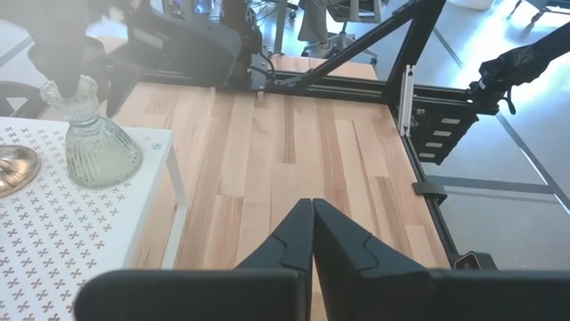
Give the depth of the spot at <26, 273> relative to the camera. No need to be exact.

232 millimetres

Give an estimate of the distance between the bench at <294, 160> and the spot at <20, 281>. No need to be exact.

422 millimetres

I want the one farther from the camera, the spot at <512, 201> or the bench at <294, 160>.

the spot at <512, 201>

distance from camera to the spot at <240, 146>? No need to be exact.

579 millimetres

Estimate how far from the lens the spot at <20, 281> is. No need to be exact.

228 millimetres

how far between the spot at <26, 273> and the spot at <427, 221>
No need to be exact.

536 millimetres

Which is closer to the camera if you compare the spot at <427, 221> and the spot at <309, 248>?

the spot at <309, 248>

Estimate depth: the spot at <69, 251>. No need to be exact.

247 millimetres

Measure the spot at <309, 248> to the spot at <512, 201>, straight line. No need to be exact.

2361 millimetres

